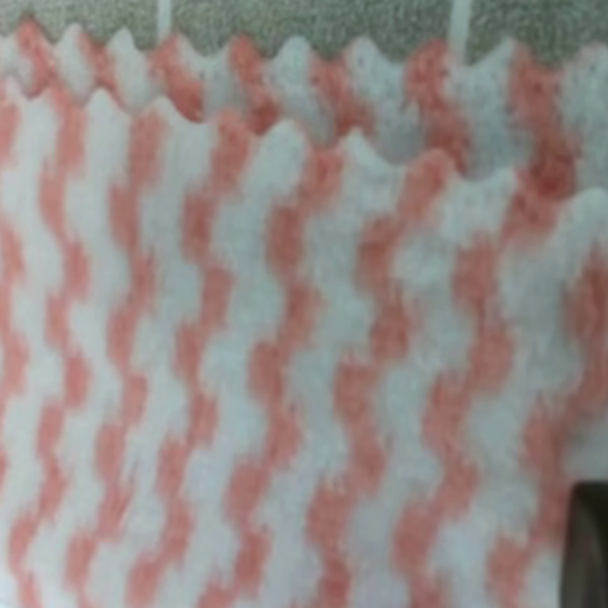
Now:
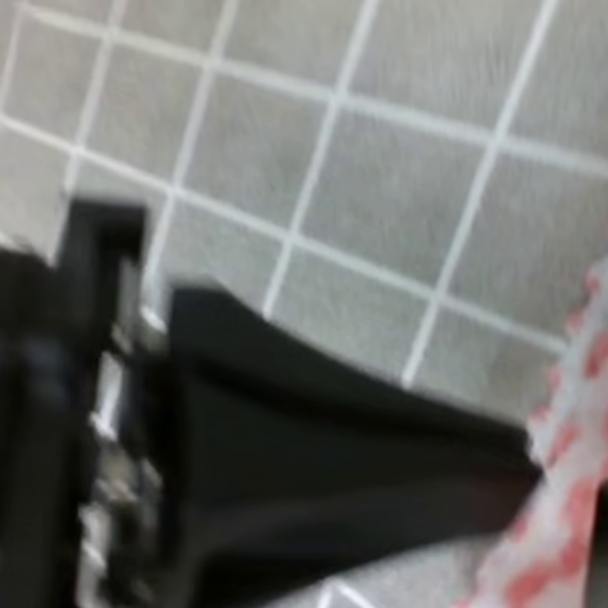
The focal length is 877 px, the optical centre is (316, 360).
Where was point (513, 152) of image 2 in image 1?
out of view
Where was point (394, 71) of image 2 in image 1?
out of view
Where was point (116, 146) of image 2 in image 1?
out of view
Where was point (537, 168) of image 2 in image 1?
out of view
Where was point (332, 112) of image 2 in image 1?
out of view
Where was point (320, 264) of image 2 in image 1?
out of view
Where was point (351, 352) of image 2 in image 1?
out of view
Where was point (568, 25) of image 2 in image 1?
out of view
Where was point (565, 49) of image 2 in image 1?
out of view
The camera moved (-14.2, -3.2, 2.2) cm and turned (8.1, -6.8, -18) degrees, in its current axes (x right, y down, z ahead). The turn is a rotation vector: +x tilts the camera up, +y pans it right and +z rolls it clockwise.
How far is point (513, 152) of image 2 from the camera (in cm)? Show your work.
Same point in image 1: out of view, so can't triangulate
Depth by eye ≈ 20.4 cm
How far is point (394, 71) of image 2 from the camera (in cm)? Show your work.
Same point in image 1: out of view, so can't triangulate
Depth by eye ≈ 22.5 cm
